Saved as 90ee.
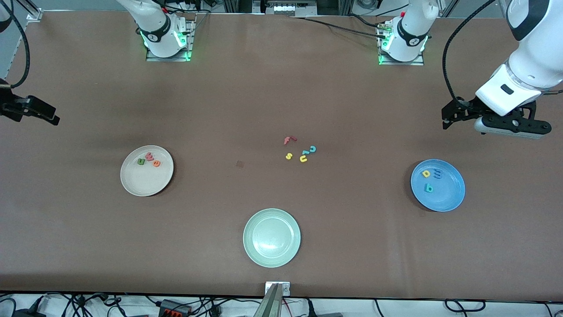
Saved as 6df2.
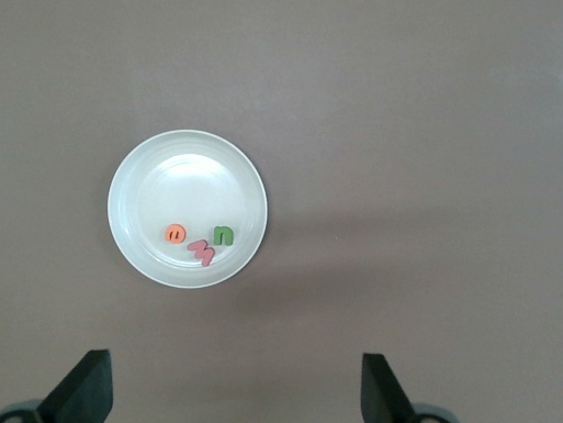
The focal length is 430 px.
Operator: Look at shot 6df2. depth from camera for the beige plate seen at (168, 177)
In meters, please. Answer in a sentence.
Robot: The image puts the beige plate seen at (168, 177) at a depth of 0.535 meters.
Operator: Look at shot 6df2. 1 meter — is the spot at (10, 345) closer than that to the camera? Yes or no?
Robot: Yes
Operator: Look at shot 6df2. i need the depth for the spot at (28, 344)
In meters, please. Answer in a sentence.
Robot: In camera coordinates, the spot at (28, 344) has a depth of 0.563 meters.
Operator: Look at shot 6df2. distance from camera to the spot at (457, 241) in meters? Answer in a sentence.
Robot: From the lens, the spot at (457, 241) is about 0.560 meters away.
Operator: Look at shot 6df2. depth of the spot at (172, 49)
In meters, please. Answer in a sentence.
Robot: Looking through the camera, the spot at (172, 49) is about 0.519 meters away.
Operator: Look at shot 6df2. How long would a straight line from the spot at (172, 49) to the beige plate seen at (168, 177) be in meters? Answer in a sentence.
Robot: The segment joining the spot at (172, 49) and the beige plate seen at (168, 177) has a length of 0.158 meters.
